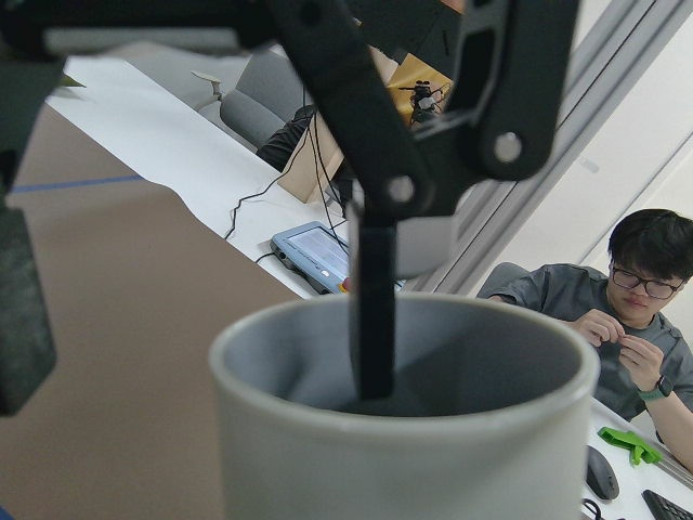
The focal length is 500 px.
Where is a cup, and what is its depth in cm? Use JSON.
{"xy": [478, 436], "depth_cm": 8.9}
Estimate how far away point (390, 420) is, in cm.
8.9
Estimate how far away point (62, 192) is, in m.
0.545
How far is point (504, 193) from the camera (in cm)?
50.5
